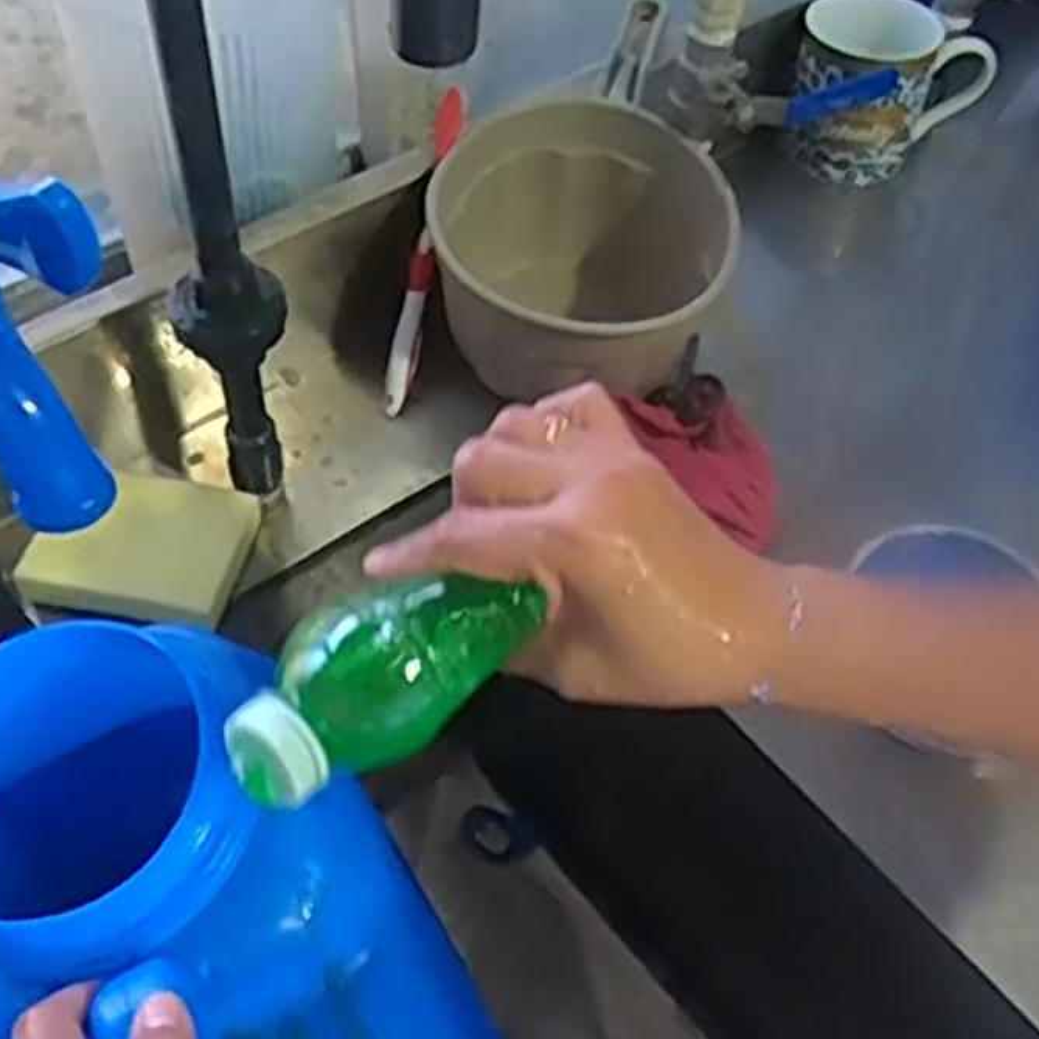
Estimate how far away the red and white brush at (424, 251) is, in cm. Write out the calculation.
Opposite edges: (457, 85), (390, 417)
True span parallel to the image plane ≈ 19.3 cm
Apparent span = √((457 - 390)² + (417 - 85)²) = 339 px
Focal length ≈ 1200 px
Depth = focal length · true span / apparent span = 1200 · 19.3 / 339 = 68.3 cm
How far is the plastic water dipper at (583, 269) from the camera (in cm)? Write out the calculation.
Opposite edges: (425, 229), (740, 229)
True span parallel to the image plane ≈ 18.2 cm
Apparent span = 740 - 425 = 315 px
Depth = focal length · true span / apparent span = 1200 · 18.2 / 315 = 69.3 cm
